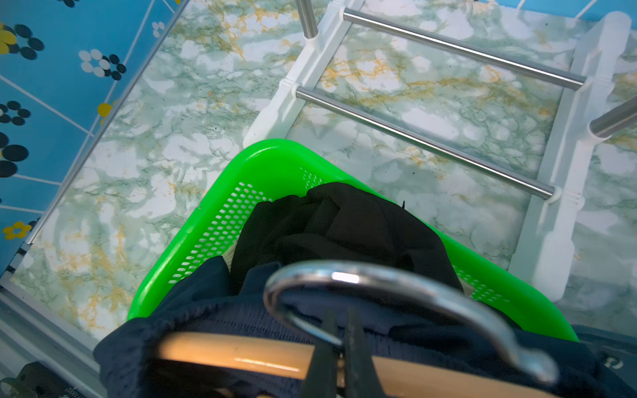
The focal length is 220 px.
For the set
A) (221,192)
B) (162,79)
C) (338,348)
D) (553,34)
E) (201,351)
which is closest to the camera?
(338,348)

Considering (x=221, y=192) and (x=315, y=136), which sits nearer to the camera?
(x=221, y=192)

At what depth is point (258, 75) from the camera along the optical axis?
0.414m

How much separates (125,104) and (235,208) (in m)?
0.376

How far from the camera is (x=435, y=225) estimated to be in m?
0.308

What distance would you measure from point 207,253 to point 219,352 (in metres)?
0.205

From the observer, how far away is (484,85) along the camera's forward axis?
0.356 m

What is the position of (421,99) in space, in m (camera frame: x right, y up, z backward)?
(0.147, 0.145, -0.363)

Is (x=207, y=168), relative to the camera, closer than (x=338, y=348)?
No

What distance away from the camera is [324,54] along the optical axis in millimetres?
375

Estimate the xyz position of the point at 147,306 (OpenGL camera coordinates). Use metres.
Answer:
(-0.191, -0.109, -0.230)

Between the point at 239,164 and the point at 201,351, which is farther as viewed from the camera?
the point at 239,164

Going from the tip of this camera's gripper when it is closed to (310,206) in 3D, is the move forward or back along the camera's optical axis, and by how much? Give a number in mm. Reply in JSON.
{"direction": "forward", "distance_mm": 178}

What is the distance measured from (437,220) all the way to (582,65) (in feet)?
0.989

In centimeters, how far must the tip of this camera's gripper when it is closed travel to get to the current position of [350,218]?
10.7

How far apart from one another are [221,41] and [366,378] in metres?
0.564

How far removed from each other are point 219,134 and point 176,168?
9.1 centimetres

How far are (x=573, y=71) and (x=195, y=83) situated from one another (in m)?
0.636

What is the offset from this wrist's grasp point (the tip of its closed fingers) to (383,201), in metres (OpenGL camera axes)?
(0.046, 0.045, -0.100)

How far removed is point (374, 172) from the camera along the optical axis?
33.9 centimetres

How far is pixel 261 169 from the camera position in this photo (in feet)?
0.913

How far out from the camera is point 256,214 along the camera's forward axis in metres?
0.296

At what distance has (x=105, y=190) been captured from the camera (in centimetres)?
38.8

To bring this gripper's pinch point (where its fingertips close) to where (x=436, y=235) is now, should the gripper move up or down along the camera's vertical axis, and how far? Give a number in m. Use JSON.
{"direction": "up", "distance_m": 0.020}

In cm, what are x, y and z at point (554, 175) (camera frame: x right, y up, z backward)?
(28.0, 2.2, -27.9)

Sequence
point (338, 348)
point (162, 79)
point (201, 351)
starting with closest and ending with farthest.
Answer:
point (338, 348) → point (201, 351) → point (162, 79)

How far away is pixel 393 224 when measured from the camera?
0.187 meters
